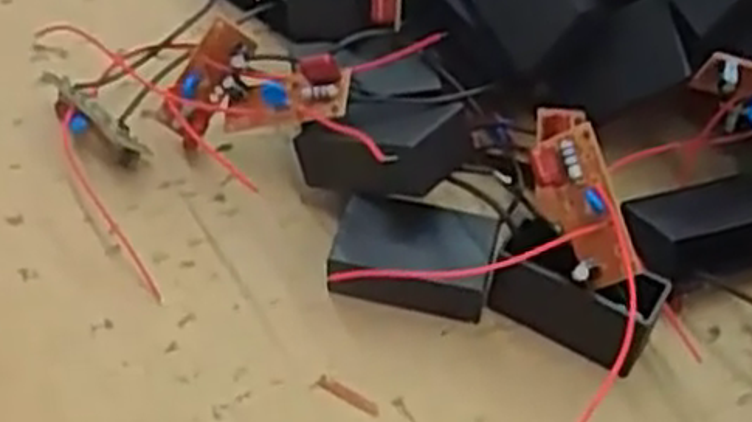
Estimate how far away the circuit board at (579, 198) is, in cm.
30.0
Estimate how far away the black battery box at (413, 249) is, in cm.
32.7
